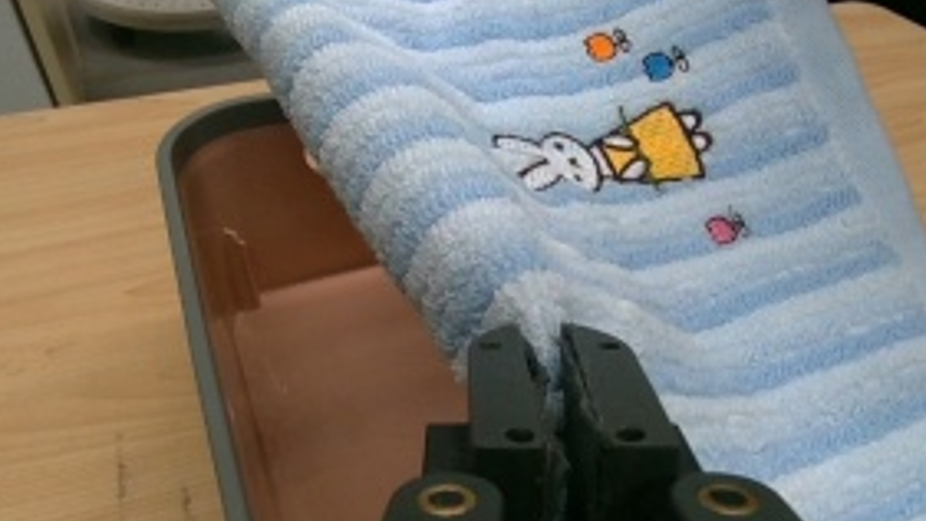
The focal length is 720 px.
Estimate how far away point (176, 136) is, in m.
0.249
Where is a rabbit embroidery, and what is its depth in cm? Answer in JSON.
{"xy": [650, 150], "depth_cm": 18.9}
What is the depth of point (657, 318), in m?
0.174
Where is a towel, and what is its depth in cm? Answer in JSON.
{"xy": [588, 123], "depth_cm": 19.0}
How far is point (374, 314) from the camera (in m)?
0.317
